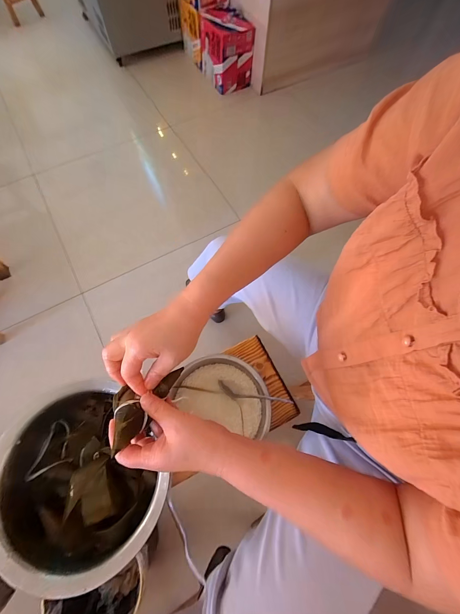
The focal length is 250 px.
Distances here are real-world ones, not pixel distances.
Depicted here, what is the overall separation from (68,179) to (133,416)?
1697mm

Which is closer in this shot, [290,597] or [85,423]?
[290,597]

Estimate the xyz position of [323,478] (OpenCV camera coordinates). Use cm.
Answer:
(9.6, 17.5, 26.0)

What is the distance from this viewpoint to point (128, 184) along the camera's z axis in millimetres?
1678

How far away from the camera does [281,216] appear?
0.305 meters

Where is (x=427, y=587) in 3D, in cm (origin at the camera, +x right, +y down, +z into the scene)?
(16.0, 22.7, 20.6)

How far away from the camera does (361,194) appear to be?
0.255 metres

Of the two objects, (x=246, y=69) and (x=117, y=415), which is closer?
(x=117, y=415)

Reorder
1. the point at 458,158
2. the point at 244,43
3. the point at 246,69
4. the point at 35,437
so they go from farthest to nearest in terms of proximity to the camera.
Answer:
the point at 246,69
the point at 244,43
the point at 35,437
the point at 458,158

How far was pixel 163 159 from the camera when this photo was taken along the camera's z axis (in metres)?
1.767

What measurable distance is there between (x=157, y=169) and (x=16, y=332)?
1328 millimetres

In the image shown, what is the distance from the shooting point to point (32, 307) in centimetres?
119.6

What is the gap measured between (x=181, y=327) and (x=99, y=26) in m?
2.598

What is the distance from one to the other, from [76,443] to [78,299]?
31.58 inches

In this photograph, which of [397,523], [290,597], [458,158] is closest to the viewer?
[458,158]

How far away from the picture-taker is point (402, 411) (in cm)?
23.7

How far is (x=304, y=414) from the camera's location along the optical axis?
2.531 feet

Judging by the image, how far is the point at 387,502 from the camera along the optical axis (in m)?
0.249

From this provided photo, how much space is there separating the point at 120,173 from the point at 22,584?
73.09 inches

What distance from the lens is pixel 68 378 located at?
108.0cm

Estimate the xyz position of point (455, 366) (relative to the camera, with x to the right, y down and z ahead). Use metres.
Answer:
(0.176, 0.046, 0.199)

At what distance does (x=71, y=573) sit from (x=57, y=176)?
174.7 cm

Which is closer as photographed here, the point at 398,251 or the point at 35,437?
the point at 398,251
